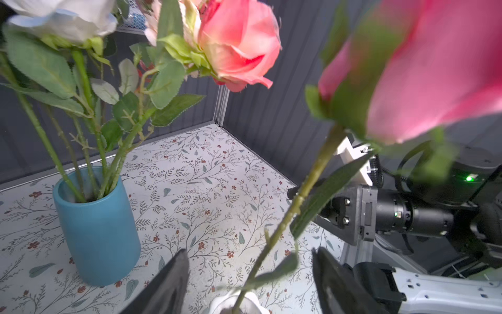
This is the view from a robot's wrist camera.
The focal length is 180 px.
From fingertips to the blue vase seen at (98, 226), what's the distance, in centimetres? About 26.5 centimetres
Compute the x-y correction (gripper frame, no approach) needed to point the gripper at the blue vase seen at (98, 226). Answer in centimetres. Left: 21.2 centimetres, down: 10.3 centimetres
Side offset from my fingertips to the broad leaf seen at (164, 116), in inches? Left: 3.3 inches
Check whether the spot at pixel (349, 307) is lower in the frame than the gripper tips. Yes
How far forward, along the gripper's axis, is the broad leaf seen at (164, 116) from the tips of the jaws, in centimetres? About 11.3 centimetres
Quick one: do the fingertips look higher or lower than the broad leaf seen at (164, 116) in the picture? Lower
